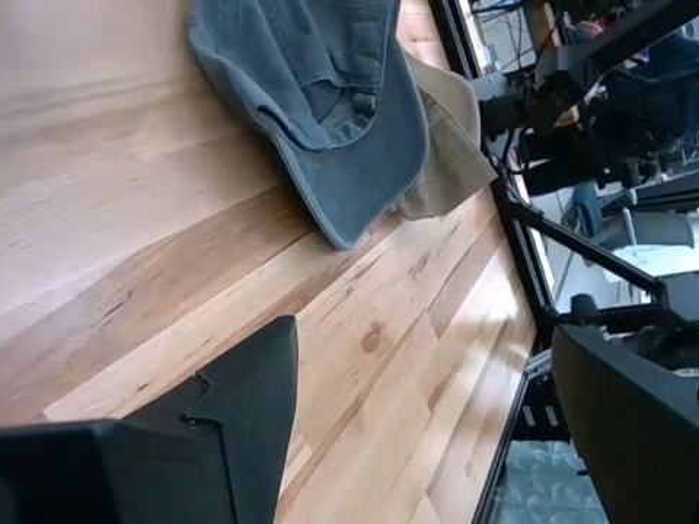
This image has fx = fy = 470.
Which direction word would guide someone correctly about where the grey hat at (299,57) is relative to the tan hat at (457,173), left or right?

Left

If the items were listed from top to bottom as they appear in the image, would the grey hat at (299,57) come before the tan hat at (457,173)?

Yes

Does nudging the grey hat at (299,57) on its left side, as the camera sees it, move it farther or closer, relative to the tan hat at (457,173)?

Closer

